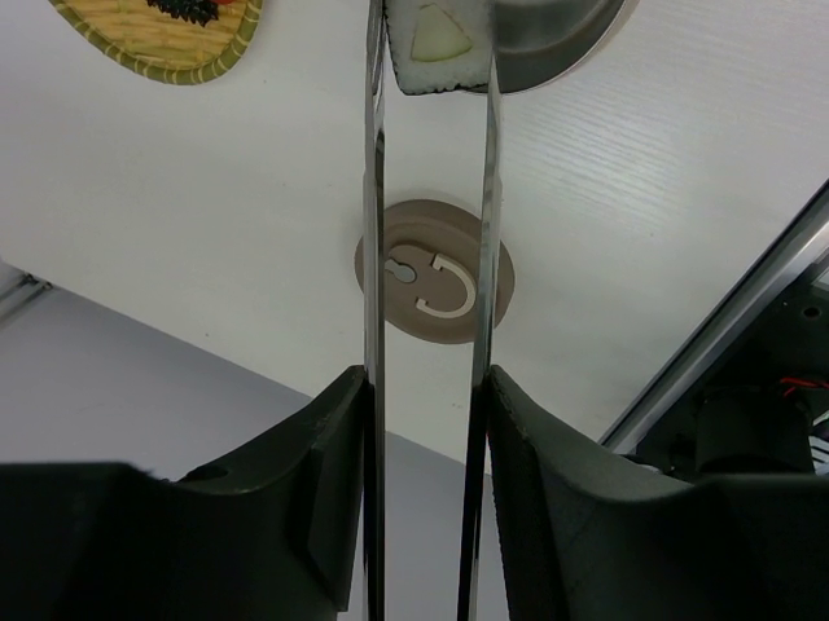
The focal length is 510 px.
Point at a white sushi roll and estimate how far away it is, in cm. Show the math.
Position in the image: (438, 38)
Edge pixels: (390, 47), (490, 47)
Size in pixels = 490 − 390 = 100 px
Physical size ≈ 3.0 cm
Depth = focal length × physical size ÷ size in pixels = 510 × 3.0 ÷ 100 = 15.3 cm
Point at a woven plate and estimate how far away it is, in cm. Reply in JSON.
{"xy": [171, 51], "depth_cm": 31.0}
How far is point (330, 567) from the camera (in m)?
0.088
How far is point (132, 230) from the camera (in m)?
0.476
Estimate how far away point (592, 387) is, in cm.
39.9
